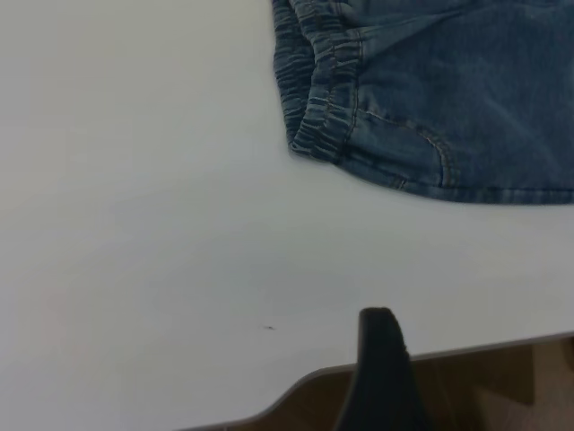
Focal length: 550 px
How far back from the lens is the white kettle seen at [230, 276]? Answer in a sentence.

I'd need a view that shows the white kettle, and this one doesn't.

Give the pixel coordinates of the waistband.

[314, 91]

